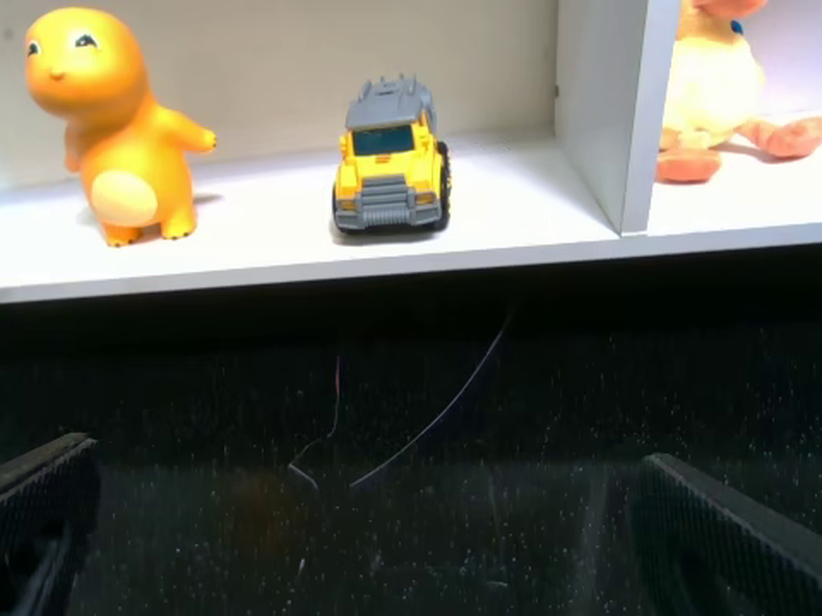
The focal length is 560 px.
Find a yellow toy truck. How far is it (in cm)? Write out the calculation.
Pixel: (393, 185)
Opposite edges: (341, 154), (447, 154)
Apparent size = 447 − 341 = 106 px
Real size ≈ 5.8 cm
Depth = focal length × real size / apparent size = 560 × 5.8 / 106 = 30.6 cm
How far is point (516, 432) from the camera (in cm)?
29.8
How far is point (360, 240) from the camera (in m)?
0.32
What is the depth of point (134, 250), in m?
0.36
